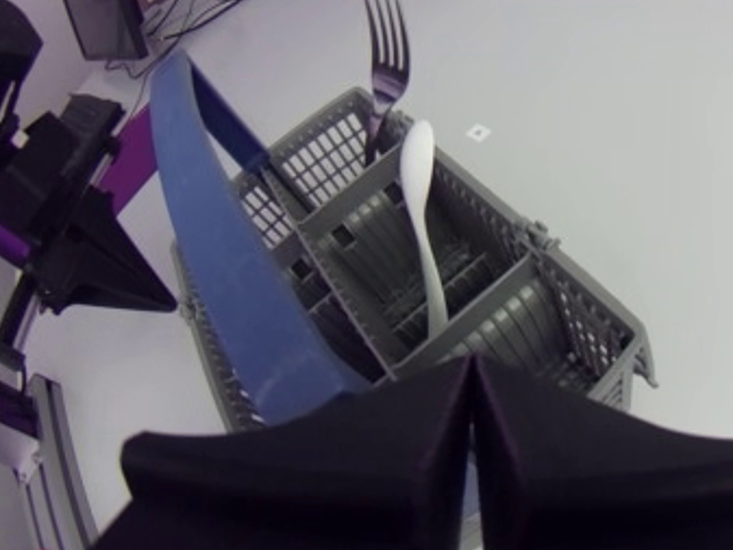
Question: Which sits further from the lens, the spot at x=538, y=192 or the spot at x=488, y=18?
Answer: The spot at x=488, y=18, by depth.

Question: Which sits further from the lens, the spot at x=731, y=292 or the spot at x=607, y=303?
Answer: The spot at x=731, y=292, by depth.

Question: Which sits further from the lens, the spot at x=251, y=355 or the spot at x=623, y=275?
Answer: The spot at x=623, y=275, by depth.

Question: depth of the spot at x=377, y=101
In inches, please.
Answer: Approximately 10.0in.

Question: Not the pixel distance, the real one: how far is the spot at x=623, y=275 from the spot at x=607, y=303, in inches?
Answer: Looks like 5.3in.

